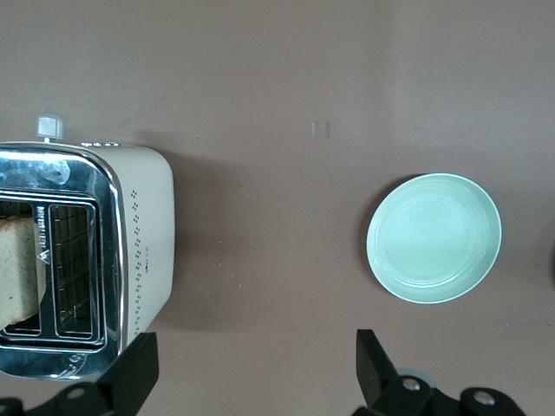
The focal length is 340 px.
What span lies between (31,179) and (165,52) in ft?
0.835

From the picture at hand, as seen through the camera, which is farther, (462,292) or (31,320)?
(462,292)

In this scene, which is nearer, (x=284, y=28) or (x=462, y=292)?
(x=284, y=28)

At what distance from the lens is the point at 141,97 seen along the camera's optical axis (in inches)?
18.55

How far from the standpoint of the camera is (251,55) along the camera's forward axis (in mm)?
462

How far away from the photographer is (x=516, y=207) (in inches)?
19.91

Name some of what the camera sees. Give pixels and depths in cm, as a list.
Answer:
- toaster (143, 251): 37.4 cm

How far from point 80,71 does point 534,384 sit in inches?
34.07

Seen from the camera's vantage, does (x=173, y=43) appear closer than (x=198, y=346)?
Yes

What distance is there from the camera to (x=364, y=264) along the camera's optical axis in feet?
1.712

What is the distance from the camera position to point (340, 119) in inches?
18.85

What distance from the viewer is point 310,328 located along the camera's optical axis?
1.779 feet

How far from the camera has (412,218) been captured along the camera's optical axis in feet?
1.641

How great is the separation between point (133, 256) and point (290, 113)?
0.921ft

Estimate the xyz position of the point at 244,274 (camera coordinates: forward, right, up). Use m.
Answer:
(0.523, -0.056, -0.097)

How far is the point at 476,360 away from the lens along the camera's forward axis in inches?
21.85

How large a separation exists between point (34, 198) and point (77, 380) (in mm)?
200

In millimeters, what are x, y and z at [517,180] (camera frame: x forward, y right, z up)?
(498, 354, 46)
